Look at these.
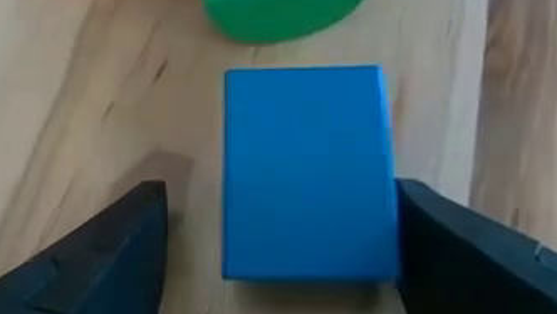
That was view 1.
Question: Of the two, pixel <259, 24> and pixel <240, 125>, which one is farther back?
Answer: Pixel <259, 24>.

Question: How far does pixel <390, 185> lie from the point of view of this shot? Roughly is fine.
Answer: 4 inches.

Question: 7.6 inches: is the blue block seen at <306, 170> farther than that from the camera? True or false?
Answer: False.

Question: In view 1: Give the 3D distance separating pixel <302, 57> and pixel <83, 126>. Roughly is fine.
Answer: 2 inches.

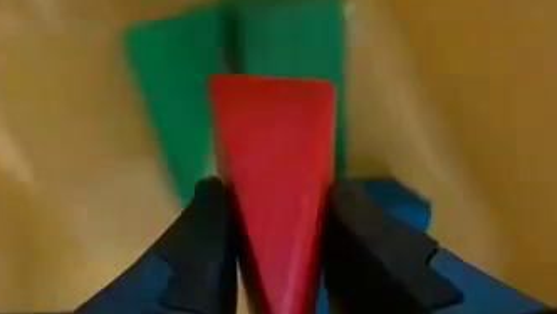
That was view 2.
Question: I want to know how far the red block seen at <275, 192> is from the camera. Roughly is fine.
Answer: 4 inches.

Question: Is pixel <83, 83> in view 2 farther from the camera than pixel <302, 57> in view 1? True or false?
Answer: True.

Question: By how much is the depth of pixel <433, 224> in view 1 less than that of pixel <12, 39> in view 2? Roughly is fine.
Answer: 3 inches.

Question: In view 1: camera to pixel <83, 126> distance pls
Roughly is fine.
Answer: 5 inches.

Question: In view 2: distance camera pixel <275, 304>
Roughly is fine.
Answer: 3 inches.

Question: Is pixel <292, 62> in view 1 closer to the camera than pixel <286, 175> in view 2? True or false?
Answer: False.

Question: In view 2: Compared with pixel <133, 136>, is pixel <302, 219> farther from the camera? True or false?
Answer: False.

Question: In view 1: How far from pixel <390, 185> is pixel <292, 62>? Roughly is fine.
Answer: 2 inches.

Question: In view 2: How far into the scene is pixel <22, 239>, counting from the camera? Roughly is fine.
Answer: 7 inches.

